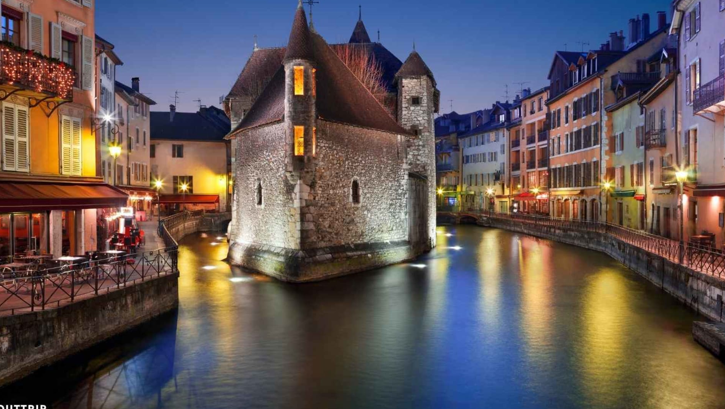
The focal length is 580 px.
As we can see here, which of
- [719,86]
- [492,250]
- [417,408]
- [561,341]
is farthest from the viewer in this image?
[492,250]

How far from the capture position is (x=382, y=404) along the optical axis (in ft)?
35.2

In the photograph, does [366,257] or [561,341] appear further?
[366,257]

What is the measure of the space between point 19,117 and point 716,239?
71.4ft

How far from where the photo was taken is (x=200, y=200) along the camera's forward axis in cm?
5311

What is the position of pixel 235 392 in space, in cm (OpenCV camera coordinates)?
(-246, 363, 1131)

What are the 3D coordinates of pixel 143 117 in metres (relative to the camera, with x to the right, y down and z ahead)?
(-17.16, -6.83, 46.11)

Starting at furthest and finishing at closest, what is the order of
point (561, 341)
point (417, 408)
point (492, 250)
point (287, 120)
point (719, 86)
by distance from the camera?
point (492, 250) → point (287, 120) → point (719, 86) → point (561, 341) → point (417, 408)

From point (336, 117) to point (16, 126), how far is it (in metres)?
12.0

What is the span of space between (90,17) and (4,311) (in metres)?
10.2

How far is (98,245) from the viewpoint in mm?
22361

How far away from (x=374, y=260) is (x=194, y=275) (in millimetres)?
7893

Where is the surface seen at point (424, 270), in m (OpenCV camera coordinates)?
(2.81, 3.00, 26.53)

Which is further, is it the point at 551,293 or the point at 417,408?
the point at 551,293

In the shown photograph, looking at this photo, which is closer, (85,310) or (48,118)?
(85,310)

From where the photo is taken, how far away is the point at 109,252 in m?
16.2

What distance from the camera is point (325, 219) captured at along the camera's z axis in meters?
23.7

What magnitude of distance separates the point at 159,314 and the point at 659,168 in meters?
23.5

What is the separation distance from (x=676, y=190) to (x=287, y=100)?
55.7 ft

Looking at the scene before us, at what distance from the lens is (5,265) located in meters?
13.2

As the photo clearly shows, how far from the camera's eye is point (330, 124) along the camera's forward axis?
2368cm

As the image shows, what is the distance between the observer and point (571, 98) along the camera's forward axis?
142 feet

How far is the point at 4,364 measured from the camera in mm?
10309
